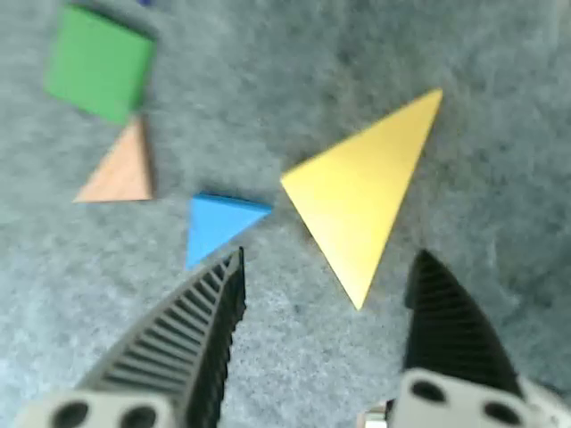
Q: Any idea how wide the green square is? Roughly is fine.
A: 33 mm
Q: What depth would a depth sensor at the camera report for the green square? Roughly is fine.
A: 147 mm
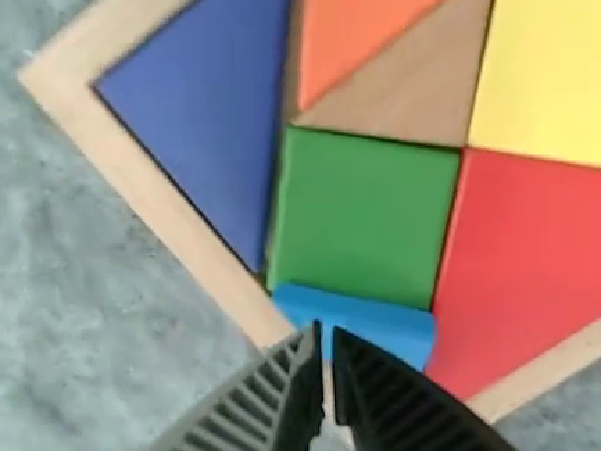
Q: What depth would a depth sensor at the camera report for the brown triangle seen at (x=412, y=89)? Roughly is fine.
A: 123 mm
